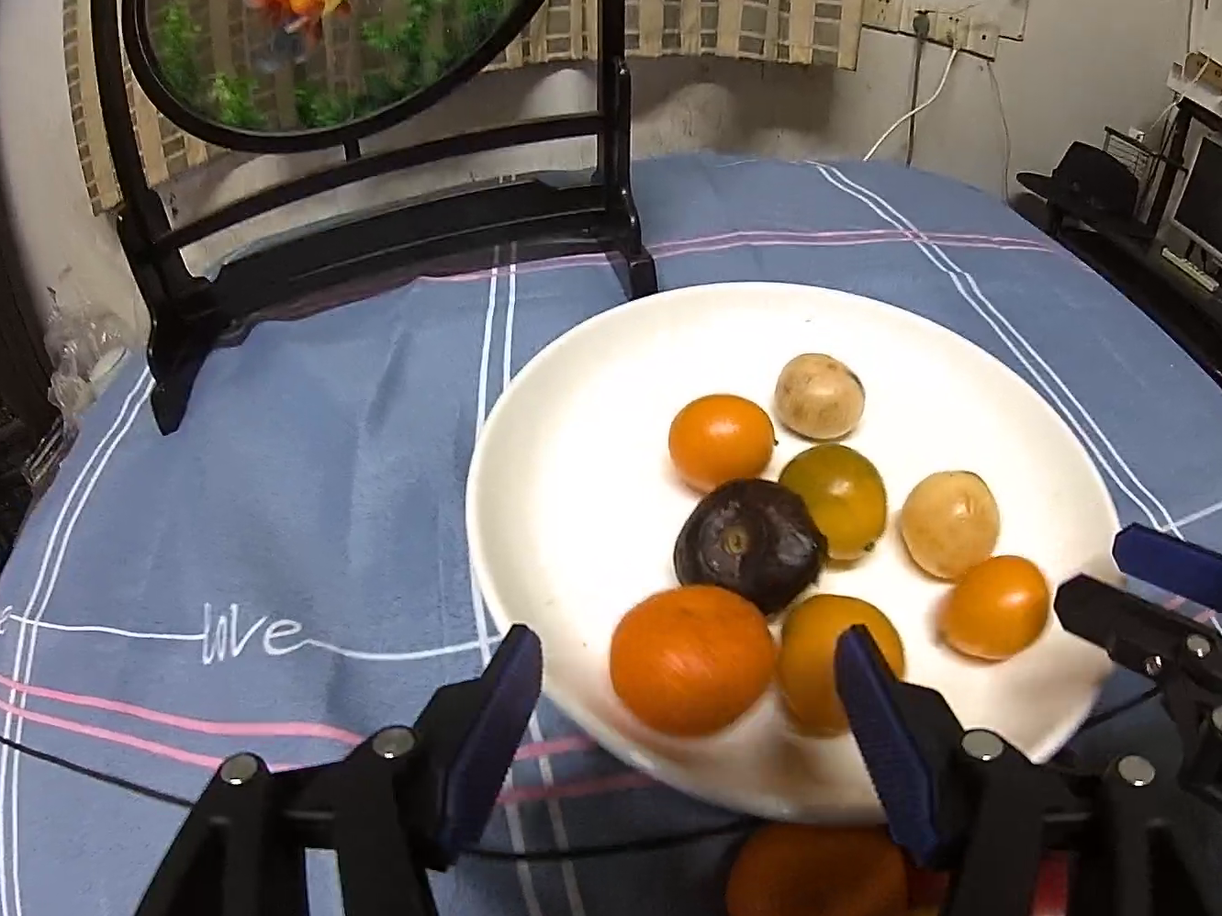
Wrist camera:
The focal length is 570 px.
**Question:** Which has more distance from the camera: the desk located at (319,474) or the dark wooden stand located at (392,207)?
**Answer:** The dark wooden stand

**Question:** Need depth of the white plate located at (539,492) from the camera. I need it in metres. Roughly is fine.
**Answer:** About 0.20 metres

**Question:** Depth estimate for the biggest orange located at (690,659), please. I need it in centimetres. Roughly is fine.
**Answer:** About 14 centimetres

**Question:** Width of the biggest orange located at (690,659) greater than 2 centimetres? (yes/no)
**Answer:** Yes

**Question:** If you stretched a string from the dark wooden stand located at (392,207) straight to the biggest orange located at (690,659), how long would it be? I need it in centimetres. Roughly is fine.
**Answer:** About 35 centimetres

